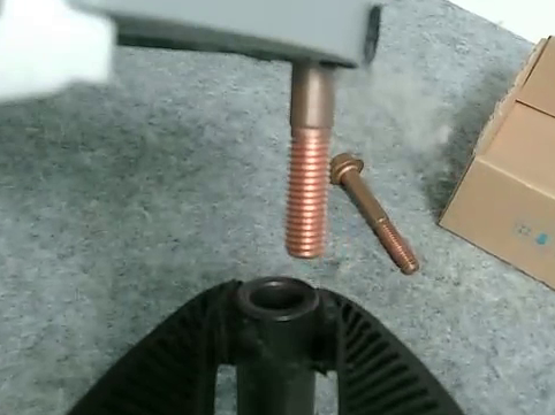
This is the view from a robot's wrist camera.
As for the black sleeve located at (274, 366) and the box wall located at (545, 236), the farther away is the box wall.
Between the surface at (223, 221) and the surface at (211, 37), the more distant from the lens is the surface at (223, 221).
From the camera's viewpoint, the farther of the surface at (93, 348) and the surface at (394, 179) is the surface at (394, 179).
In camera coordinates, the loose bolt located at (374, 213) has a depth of 10.4 inches.
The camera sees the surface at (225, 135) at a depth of 12.0 inches.
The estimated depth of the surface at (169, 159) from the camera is 11.3 inches.
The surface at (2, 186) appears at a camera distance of 10.3 inches.
